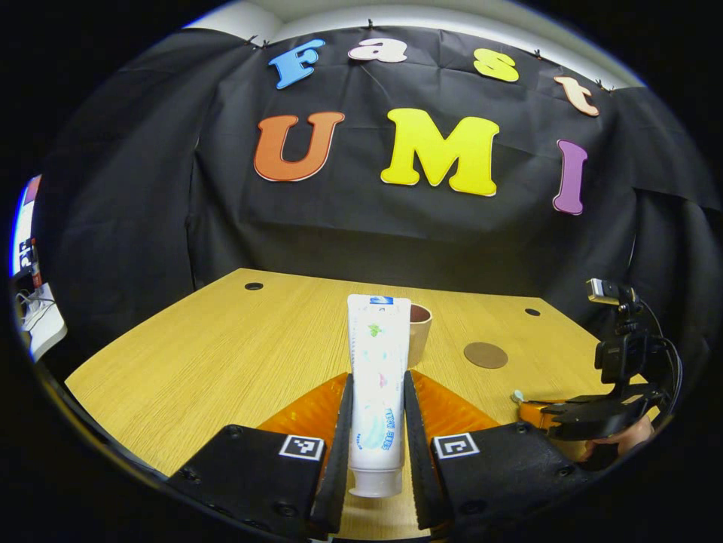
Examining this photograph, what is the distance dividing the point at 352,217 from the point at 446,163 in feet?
1.07

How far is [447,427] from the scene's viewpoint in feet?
0.26

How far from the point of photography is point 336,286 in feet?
2.13

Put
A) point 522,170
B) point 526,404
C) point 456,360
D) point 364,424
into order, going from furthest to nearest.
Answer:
1. point 522,170
2. point 456,360
3. point 526,404
4. point 364,424

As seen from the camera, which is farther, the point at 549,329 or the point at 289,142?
the point at 289,142

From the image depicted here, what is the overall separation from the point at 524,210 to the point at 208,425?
88.3 centimetres

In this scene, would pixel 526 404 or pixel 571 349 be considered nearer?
pixel 526 404

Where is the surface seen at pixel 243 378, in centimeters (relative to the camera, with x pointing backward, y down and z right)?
(-26.5, 15.9, -16.1)

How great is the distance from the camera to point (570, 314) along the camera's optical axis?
24.55 inches

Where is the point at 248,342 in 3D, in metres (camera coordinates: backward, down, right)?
(-0.349, 0.129, -0.188)

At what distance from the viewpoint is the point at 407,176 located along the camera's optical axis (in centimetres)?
62.1

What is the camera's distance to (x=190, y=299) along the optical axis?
0.45 metres

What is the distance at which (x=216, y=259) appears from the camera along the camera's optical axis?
723 mm

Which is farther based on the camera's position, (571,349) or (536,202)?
(536,202)

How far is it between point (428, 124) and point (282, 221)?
54.5cm

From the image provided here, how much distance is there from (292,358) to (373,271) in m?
0.43

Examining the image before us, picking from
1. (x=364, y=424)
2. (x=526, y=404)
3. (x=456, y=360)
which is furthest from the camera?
(x=456, y=360)

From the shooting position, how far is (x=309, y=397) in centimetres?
11.4

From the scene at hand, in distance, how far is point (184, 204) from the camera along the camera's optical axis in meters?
0.60

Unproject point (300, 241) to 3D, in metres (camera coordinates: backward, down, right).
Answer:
(-0.700, -0.101, -0.184)

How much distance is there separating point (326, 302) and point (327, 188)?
0.36 meters

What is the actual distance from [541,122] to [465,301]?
74.0 cm

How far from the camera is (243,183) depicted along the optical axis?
0.65 m
